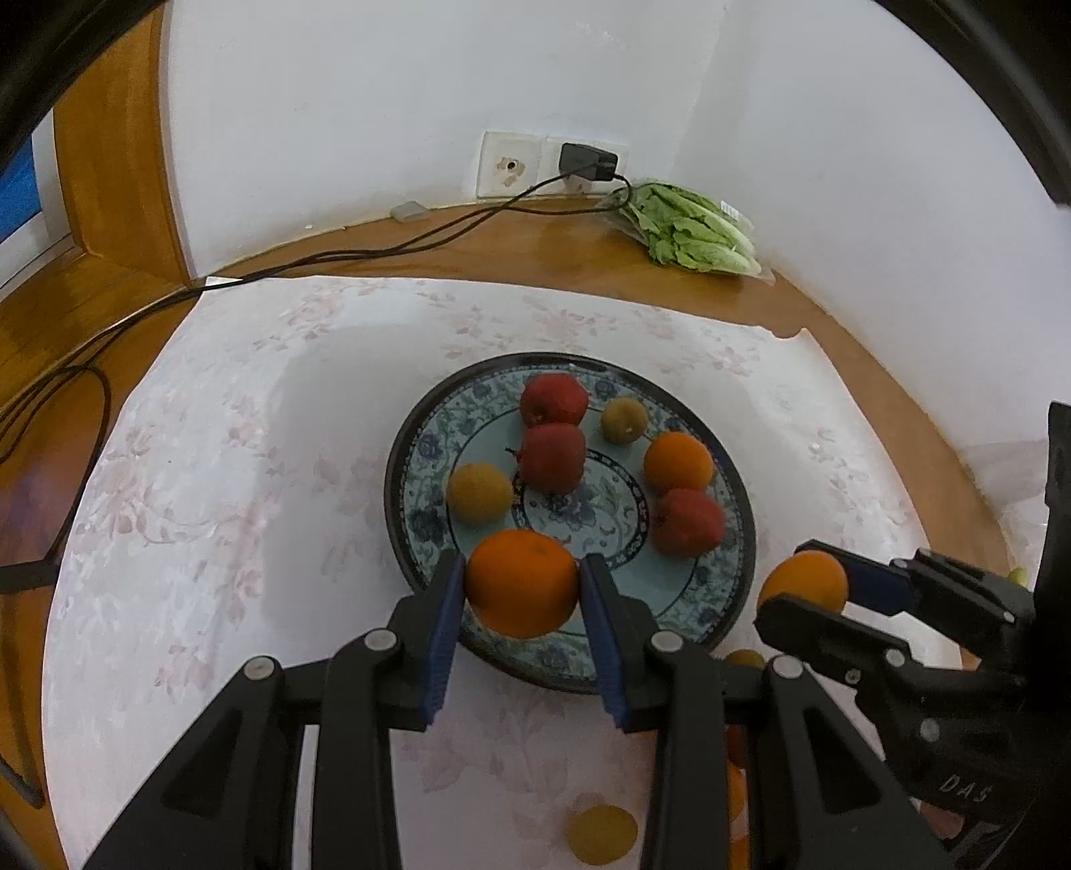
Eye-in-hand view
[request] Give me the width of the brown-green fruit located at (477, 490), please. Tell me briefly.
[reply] 27 mm
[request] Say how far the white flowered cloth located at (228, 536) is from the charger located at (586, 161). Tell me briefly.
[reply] About 525 mm.
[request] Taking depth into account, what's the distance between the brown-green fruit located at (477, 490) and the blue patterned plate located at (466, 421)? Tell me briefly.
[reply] About 54 mm apart.
